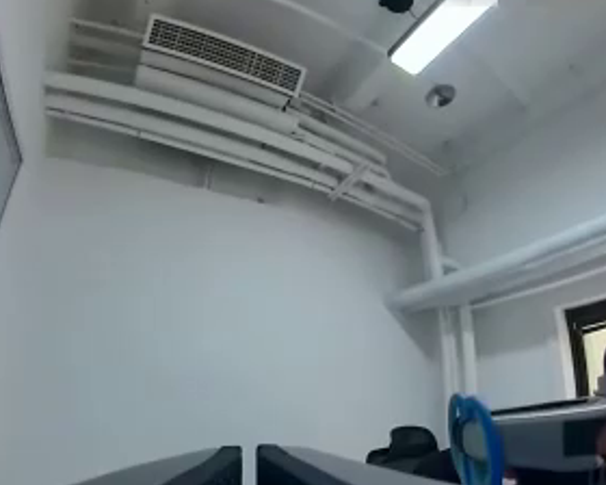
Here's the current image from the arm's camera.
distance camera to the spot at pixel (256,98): 1.77 m
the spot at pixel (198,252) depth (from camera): 1.88 m
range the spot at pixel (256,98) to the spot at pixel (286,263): 1.05 m
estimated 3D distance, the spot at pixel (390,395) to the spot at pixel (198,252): 1.71 m
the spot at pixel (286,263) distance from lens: 2.20 m
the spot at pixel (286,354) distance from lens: 1.92 m
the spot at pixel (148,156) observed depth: 1.97 m
